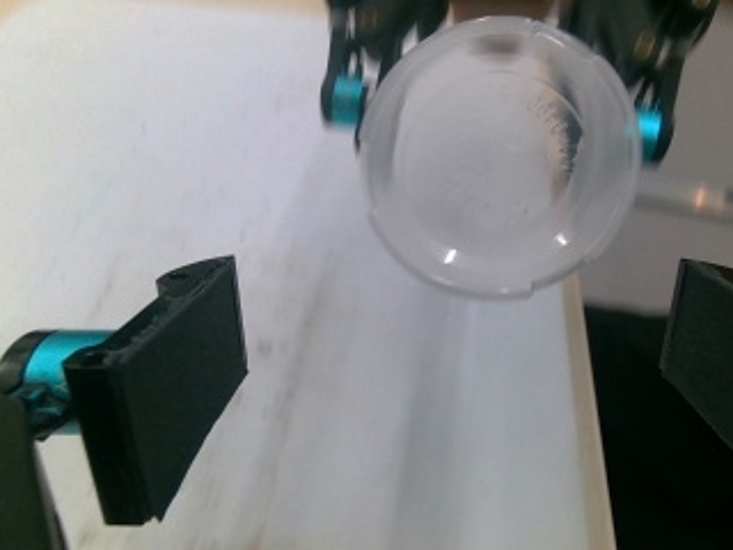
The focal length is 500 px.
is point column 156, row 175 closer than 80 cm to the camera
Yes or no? yes
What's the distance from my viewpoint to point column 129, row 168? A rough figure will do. around 36 cm
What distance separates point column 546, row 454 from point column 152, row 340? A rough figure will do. around 21 cm
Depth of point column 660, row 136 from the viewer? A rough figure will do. around 14 cm
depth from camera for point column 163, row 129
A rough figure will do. around 39 cm
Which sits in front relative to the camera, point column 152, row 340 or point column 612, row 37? point column 152, row 340
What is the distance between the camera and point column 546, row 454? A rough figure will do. around 23 cm
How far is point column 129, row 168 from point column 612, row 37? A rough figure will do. around 32 cm
